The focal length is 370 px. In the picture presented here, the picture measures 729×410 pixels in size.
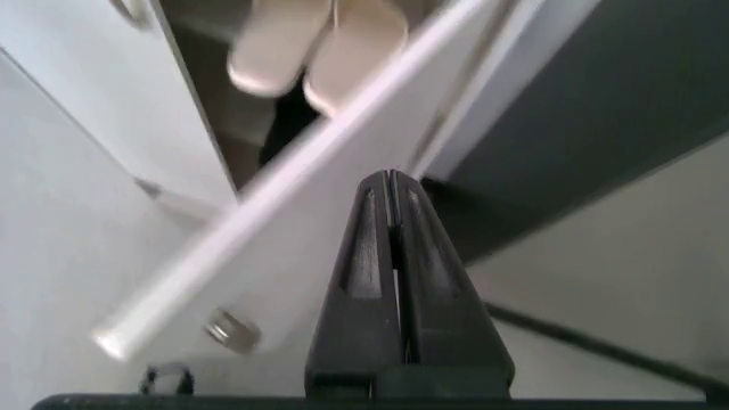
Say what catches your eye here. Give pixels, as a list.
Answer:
- cream slippers (322, 49)
- open door (285, 216)

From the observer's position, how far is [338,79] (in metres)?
0.462

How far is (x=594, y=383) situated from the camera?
0.978 metres

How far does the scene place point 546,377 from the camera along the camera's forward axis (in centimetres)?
96.1
